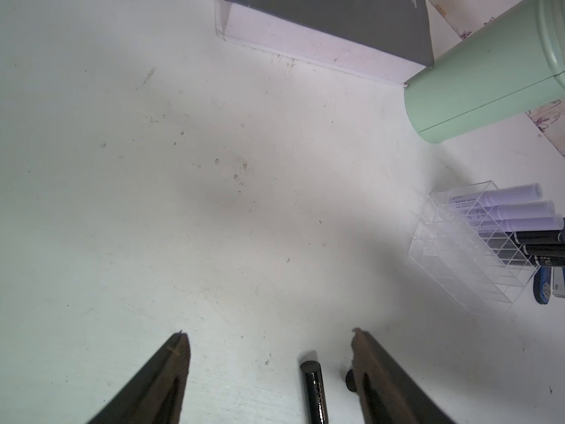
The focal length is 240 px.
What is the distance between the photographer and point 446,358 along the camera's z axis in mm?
328

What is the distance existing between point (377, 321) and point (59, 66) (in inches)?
14.79

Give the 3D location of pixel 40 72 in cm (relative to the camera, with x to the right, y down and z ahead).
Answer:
(-18.2, -9.7, 16.8)

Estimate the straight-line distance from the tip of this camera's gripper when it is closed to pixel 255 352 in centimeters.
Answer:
14.3

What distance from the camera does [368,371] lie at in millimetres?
84

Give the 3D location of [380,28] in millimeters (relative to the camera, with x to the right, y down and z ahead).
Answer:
(112, -197, 275)

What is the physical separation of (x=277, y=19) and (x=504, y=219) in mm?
319

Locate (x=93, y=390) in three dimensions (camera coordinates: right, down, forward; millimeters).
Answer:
(-136, 120, 166)

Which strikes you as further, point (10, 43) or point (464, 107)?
point (464, 107)

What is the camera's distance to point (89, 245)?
0.564ft

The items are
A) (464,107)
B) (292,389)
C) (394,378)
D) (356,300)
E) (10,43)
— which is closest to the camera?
(394,378)

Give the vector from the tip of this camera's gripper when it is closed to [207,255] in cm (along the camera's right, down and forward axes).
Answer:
(-6.3, -1.3, 11.2)

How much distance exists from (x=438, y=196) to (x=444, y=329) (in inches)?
6.75

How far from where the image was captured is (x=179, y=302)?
0.195 meters

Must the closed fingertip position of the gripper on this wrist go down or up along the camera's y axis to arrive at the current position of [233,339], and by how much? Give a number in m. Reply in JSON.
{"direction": "down", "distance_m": 0.057}

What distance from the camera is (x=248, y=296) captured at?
221 mm

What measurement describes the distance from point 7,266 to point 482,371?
0.547 metres

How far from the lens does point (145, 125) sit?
0.643 feet

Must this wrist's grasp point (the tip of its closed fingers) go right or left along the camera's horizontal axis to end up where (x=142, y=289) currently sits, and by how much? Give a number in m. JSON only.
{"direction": "left", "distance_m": 0.107}

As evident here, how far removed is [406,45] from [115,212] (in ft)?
1.173

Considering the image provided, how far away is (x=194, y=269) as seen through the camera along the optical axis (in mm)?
202

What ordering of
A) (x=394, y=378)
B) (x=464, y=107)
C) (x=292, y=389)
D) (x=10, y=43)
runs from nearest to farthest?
(x=394, y=378) → (x=10, y=43) → (x=292, y=389) → (x=464, y=107)

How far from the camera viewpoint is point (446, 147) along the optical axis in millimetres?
378

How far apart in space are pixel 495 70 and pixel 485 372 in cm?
38.1

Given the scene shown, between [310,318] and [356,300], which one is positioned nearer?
[310,318]

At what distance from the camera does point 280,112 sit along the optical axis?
0.835 feet
